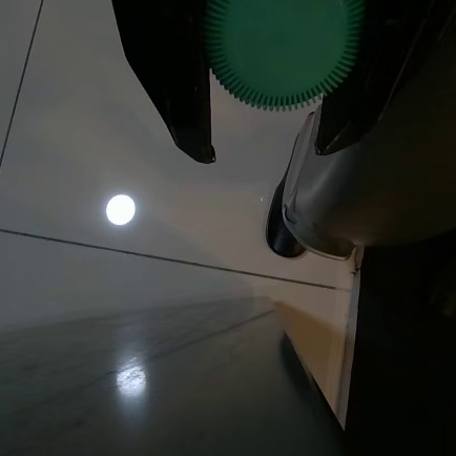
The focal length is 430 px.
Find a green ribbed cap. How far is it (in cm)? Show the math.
Pixel: (284, 26)
Edge pixels: (205, 30), (360, 30)
Span in pixels = 360 − 205 = 155 px
Real span ≈ 2.8 cm
Depth = focal length × real span ÷ span in pixels = 430 × 2.8 ÷ 155 = 7.8 cm
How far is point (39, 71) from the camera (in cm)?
61.4
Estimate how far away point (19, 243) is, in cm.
61.4
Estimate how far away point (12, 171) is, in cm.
61.3
